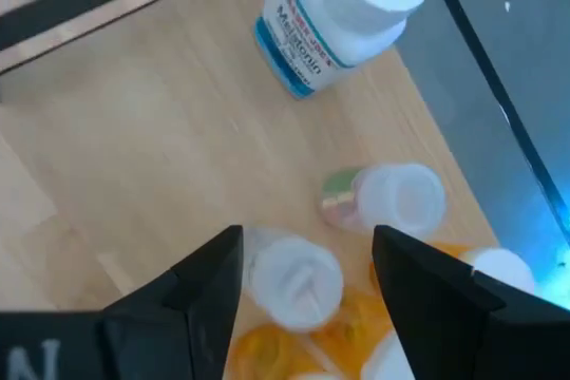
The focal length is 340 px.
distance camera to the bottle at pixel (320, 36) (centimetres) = 14
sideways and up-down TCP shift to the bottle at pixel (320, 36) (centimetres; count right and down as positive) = [1, -6]
